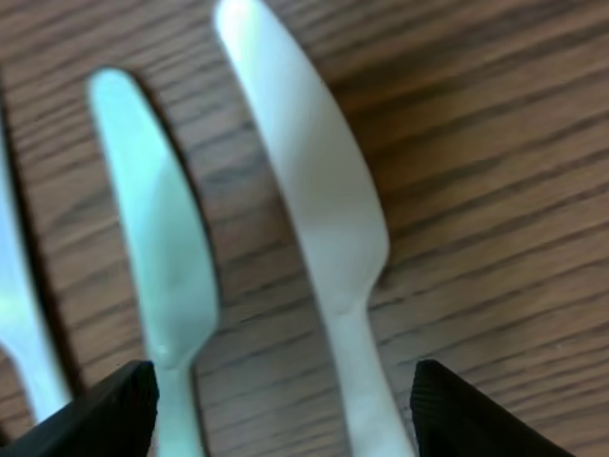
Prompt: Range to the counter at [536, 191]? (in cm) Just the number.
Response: 11.0

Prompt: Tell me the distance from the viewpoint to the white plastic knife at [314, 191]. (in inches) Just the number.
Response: 4.3

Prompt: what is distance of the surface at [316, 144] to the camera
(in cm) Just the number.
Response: 10.5

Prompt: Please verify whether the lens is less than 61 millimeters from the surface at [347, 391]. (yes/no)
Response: No

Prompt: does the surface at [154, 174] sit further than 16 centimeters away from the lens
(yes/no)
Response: No

